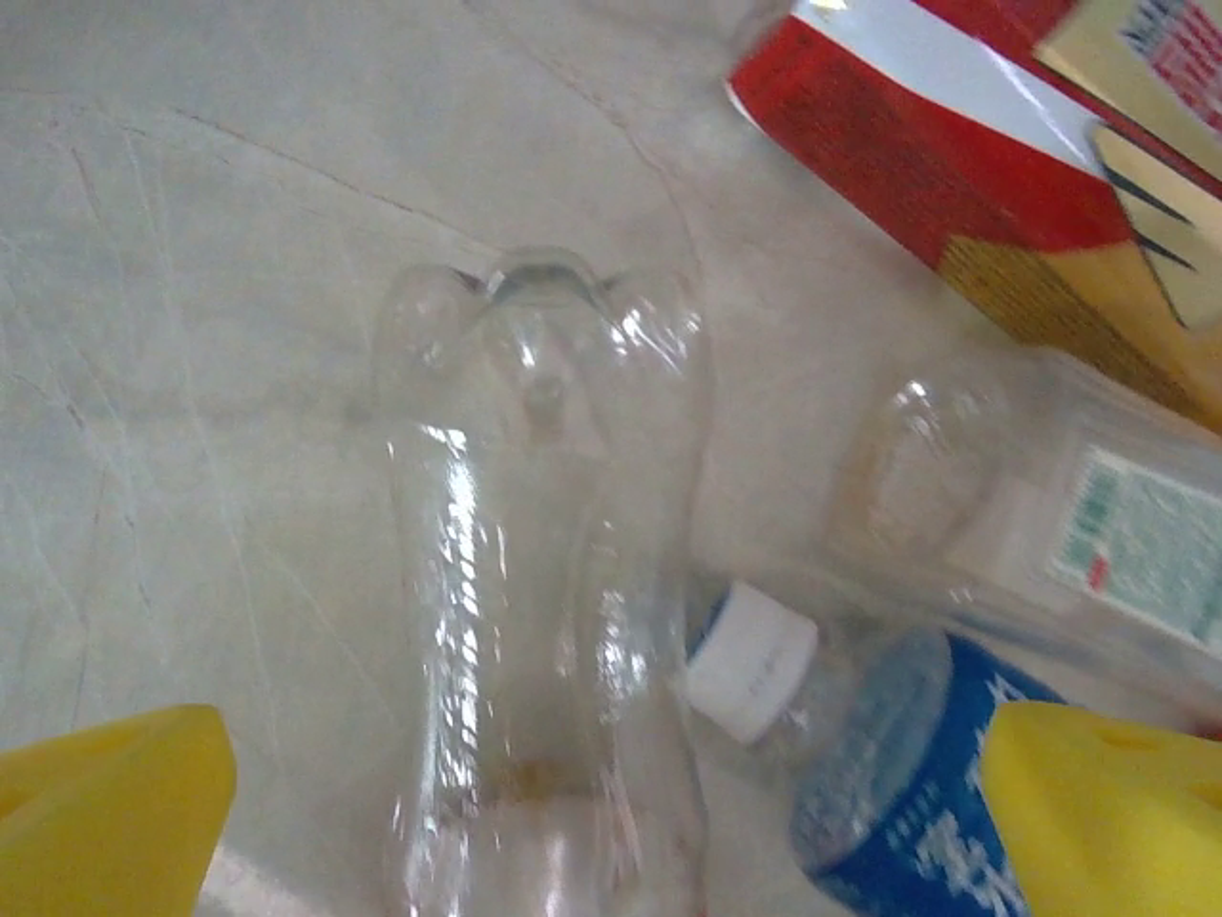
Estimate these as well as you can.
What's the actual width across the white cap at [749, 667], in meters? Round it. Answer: That'd be about 0.02 m.
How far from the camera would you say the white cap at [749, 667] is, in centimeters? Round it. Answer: 16 cm from the camera.
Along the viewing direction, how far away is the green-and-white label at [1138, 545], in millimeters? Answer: The depth is 142 mm.
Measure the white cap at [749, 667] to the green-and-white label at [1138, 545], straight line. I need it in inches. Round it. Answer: They're about 3 in apart.
